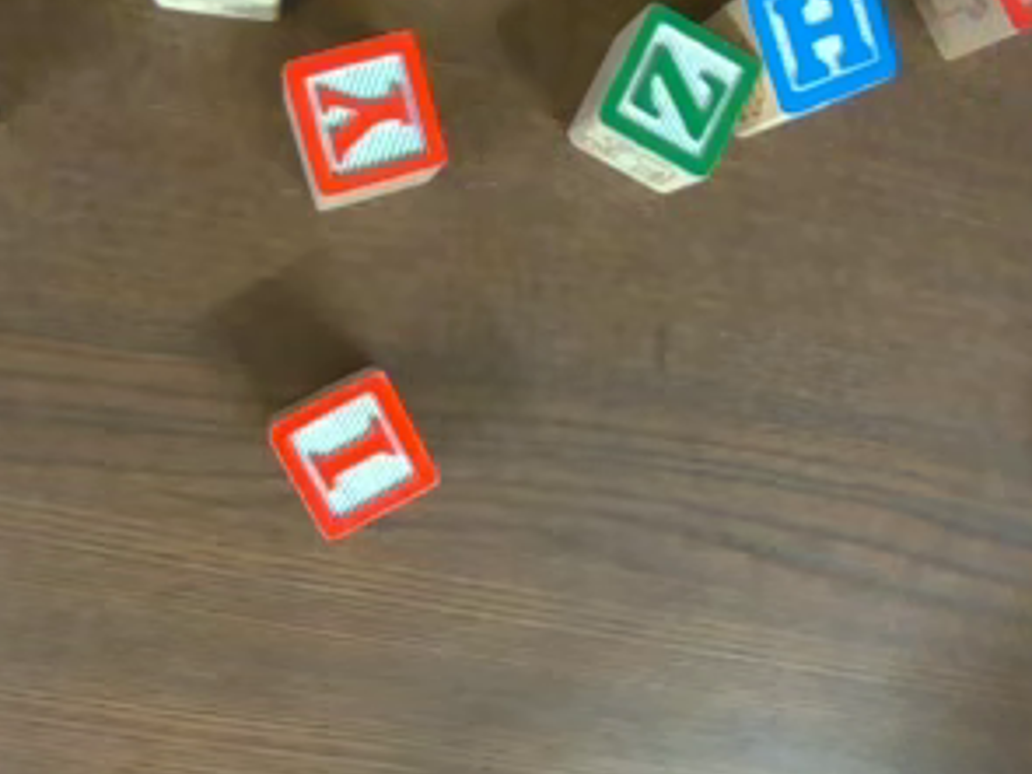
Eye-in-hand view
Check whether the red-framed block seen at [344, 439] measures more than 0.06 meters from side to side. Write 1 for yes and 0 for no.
0
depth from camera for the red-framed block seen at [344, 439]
0.262 meters.
